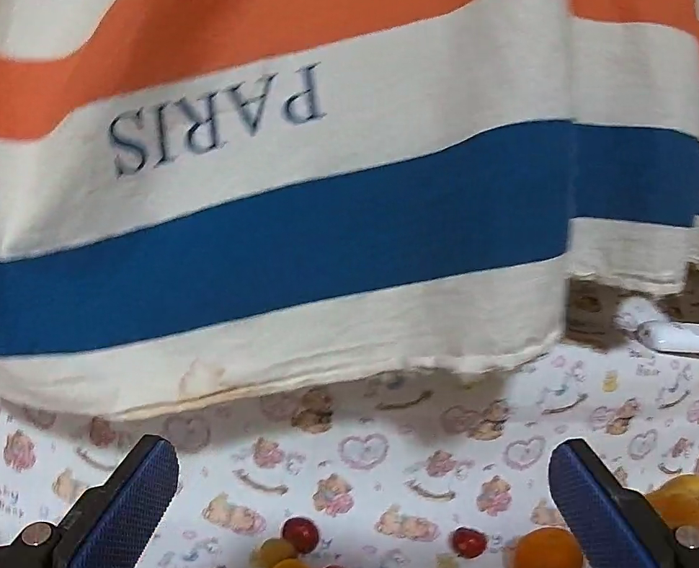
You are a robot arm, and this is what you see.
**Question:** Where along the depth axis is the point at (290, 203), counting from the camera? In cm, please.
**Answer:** That's 22.8cm.

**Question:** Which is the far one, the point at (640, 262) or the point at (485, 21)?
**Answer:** Looks like the point at (640, 262).

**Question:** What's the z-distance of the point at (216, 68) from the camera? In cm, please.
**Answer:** 22.0cm, roughly.

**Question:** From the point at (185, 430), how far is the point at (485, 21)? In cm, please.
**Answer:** Around 32.4cm.

